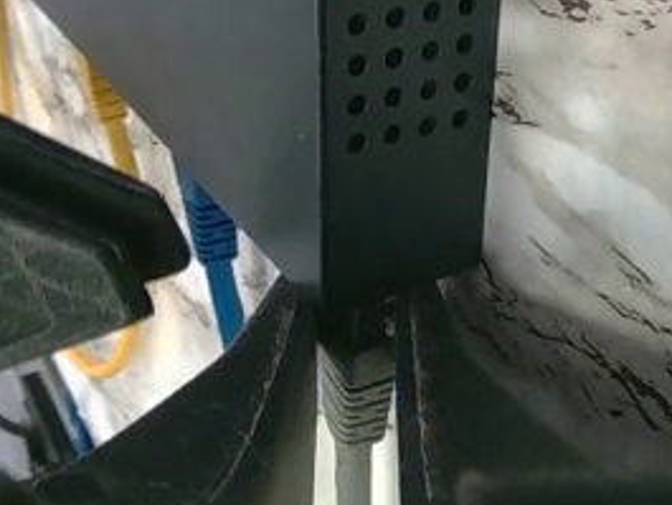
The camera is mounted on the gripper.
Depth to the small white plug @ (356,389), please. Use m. 0.143
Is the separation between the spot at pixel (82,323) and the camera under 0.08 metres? No
